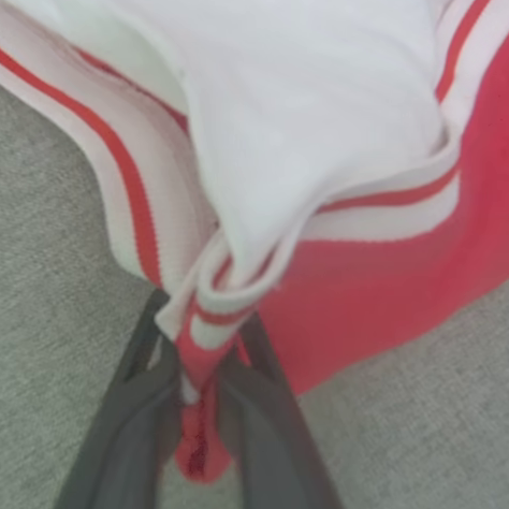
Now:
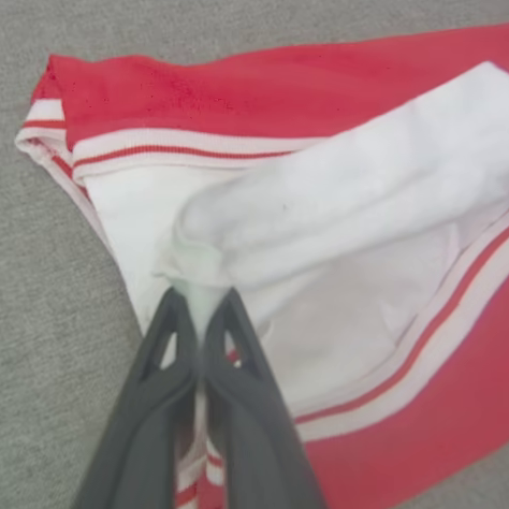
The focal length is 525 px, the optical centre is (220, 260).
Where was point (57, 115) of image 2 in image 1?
moved
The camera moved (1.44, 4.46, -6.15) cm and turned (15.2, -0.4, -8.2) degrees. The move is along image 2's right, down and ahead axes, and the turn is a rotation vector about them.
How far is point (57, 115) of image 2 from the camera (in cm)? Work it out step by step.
Match in image 1: it moved, so can't triangulate
Depth by eye ≈ 20.1 cm
